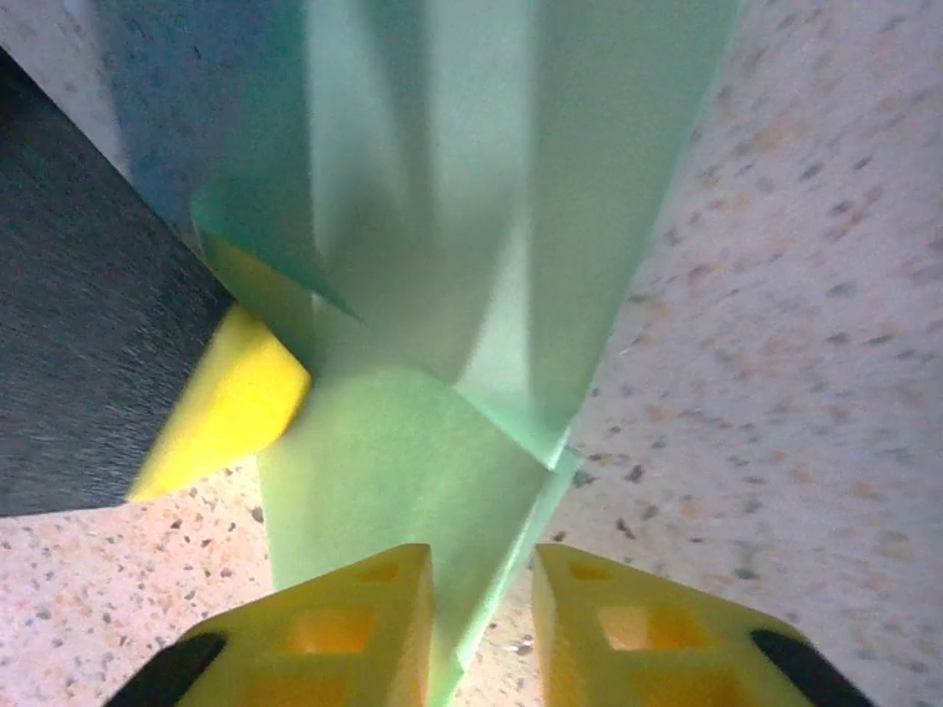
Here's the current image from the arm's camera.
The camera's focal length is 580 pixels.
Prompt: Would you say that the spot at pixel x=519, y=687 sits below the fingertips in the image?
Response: Yes.

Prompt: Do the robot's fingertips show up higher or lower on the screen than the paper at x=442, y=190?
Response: The robot's fingertips are lower in the shot.

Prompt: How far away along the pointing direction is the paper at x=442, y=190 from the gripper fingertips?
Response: 0.050 metres in the pointing direction.

